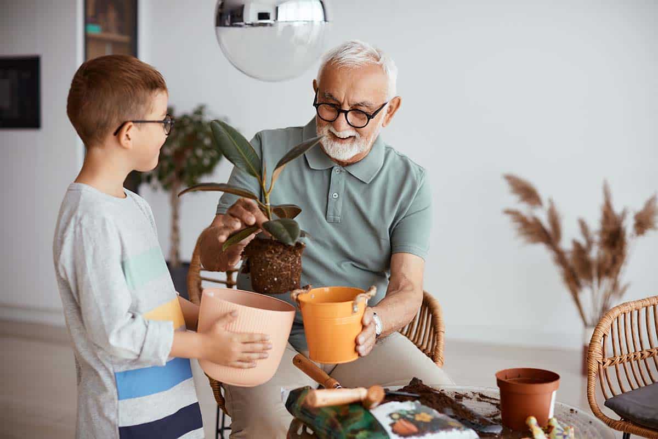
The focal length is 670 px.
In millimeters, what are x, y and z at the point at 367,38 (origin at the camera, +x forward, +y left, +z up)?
(4320, -251, 1171)

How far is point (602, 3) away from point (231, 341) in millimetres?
3548

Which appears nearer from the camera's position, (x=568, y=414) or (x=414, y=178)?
(x=568, y=414)

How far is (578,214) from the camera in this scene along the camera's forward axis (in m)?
4.00

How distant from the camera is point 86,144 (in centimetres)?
132

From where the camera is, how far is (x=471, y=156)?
4152mm

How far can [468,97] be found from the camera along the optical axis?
414 cm

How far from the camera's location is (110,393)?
1.31 m

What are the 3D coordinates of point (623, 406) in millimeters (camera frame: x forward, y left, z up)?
(1796, -793, -505)

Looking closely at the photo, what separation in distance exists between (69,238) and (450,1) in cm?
343

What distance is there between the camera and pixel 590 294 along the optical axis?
3.99 m

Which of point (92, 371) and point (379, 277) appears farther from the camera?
point (379, 277)

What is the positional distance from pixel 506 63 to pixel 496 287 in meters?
1.39

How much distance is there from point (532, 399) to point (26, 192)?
421 cm

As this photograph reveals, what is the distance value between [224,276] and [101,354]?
136 inches

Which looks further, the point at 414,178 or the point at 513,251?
the point at 513,251

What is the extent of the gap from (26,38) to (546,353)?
3958 mm

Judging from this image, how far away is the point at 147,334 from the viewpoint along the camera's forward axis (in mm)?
1226

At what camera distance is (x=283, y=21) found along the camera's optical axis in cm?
149

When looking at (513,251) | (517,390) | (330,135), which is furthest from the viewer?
(513,251)

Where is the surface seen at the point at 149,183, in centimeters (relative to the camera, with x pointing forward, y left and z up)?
(472, 127, 25)

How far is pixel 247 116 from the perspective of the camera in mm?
4590

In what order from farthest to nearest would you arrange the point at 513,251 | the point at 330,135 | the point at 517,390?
the point at 513,251
the point at 330,135
the point at 517,390
